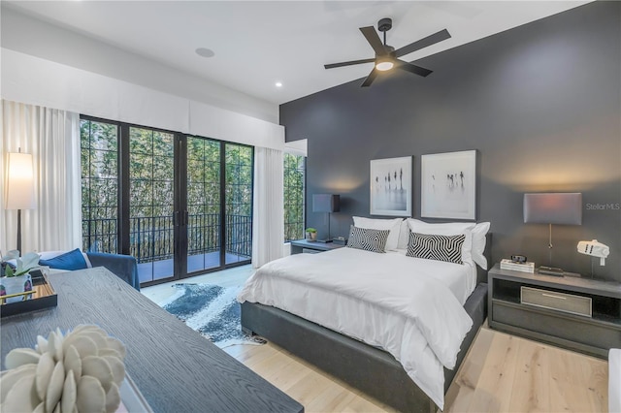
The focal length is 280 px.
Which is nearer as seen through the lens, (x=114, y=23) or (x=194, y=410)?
(x=194, y=410)

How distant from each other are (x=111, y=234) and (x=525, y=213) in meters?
4.81

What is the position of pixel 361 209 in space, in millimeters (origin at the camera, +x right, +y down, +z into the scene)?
(811, 54, 4445)

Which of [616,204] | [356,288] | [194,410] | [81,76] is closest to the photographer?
[194,410]

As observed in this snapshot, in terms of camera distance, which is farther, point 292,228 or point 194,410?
point 292,228

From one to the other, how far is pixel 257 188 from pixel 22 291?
3.98 meters

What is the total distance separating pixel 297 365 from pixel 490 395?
1356 mm

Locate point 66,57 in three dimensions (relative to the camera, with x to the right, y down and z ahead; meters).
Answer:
(-2.72, -1.66, 3.11)

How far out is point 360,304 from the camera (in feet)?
6.34

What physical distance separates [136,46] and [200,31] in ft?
3.14

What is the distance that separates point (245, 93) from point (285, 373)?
4.36 metres

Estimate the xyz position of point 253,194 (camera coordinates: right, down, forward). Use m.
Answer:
(-1.05, -0.23, 5.18)

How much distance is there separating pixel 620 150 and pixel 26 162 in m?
5.58

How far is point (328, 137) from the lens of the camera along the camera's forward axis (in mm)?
4859

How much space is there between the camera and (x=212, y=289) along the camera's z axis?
3811 mm

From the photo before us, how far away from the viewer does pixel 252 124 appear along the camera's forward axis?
488cm

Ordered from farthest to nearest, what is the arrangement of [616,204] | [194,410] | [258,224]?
[258,224] → [616,204] → [194,410]

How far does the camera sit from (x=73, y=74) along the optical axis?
3.09m

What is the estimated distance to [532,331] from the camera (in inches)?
102

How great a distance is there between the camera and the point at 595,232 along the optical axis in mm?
2709

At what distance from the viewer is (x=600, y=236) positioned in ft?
8.82

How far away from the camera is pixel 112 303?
122cm
